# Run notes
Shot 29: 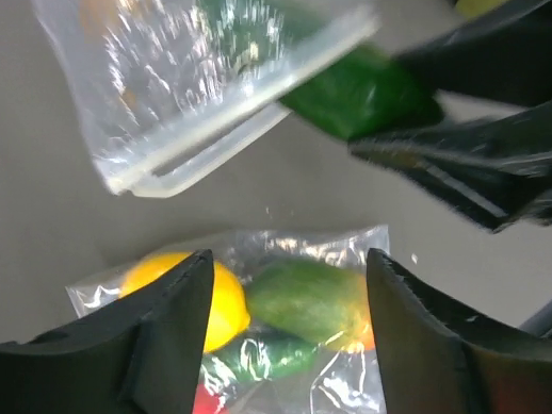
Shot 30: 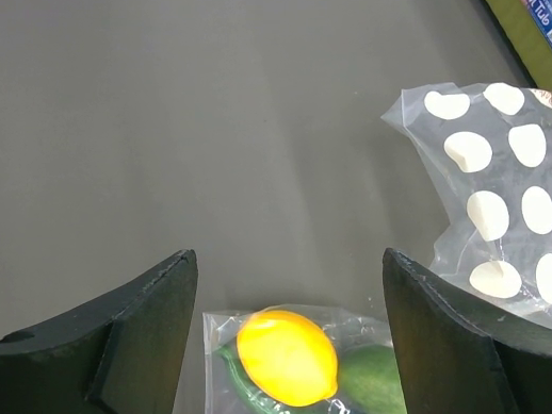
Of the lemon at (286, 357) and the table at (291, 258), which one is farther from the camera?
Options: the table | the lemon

the table

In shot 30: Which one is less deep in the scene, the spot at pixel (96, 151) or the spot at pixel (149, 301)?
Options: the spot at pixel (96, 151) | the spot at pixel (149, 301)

the spot at pixel (149, 301)

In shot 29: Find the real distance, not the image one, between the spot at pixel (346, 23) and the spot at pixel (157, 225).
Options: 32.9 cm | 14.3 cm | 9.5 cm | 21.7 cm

21.7 cm

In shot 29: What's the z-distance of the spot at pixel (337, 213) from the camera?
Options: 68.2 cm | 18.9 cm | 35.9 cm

35.9 cm

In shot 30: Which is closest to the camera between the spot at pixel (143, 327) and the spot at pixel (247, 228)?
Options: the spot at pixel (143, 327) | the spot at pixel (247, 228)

the spot at pixel (143, 327)

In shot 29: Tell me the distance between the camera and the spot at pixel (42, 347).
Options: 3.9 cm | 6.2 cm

6.2 cm

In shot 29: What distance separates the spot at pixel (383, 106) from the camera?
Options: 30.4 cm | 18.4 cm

18.4 cm

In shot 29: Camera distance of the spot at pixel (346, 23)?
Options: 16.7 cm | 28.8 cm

16.7 cm

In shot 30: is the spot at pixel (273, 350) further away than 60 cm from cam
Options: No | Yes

No

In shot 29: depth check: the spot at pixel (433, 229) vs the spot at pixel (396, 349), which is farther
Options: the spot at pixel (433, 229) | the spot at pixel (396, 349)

the spot at pixel (433, 229)

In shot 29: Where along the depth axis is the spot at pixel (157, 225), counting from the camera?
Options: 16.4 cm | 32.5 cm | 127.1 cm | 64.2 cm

32.5 cm

